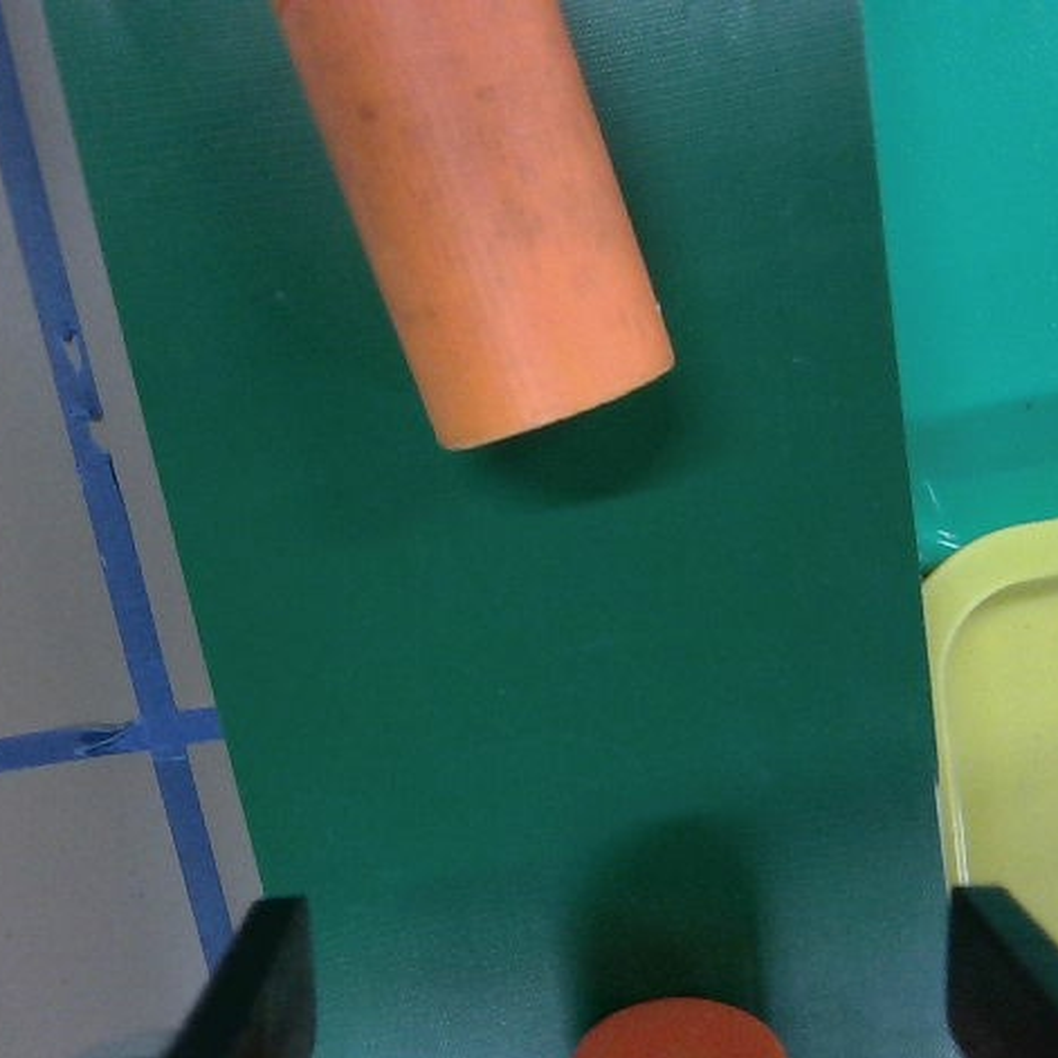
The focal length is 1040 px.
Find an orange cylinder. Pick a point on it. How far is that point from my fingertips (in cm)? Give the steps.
Where the fingertips would meet: pixel (622, 915), depth: about 16.0 cm
Orange cylinder: pixel (454, 113), depth: about 16.0 cm
Ahead = object depth - fingertip depth = 16.0 - 16.0 = 0.0 cm
Right of the fingertips: about -2.6 cm
Down from the fingertips: about -12.3 cm
Distance = sqrt(ahead^2 + right^2 + down^2) = sqrt(0.0^2 + (-2.6)^2 + (-12.3)^2) = 12.6 cm
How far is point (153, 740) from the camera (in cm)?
29.3
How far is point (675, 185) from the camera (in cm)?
20.1
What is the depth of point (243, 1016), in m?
0.115
